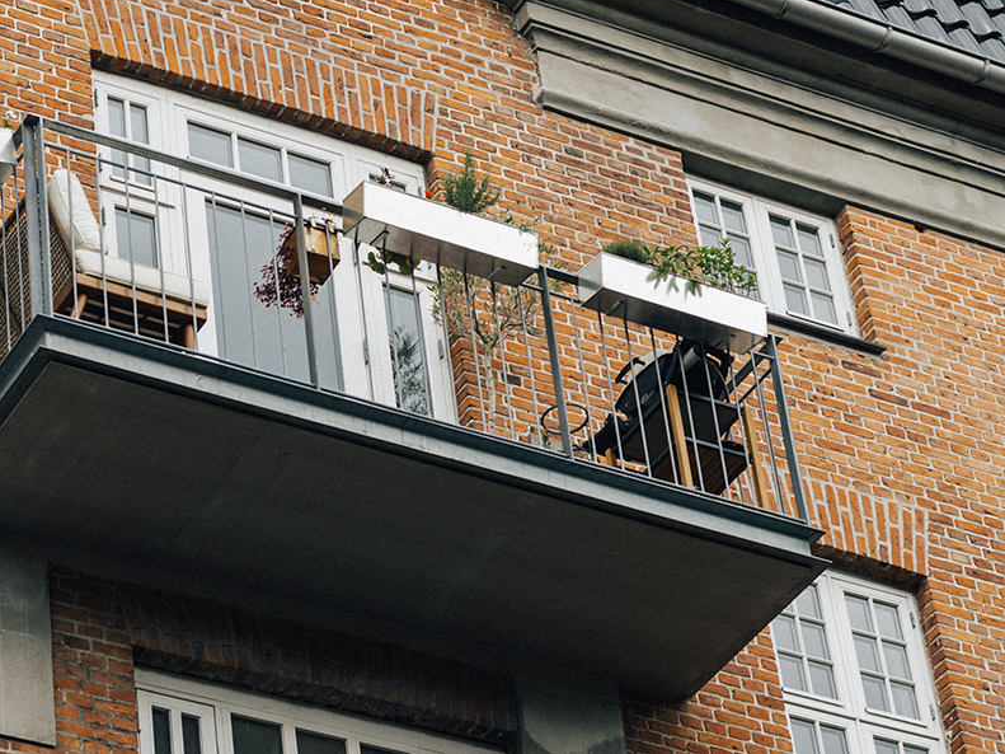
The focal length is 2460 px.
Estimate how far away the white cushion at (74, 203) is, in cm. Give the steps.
Edges: (57, 168), (93, 250)
Physical span ≈ 41.6 cm
Span in the image = sqrt((93 - 57)^2 + (250 - 168)^2) = 90 px
Depth = focal length * physical span / span in the image = 2460 * 41.6 / 90 = 1137.1 cm
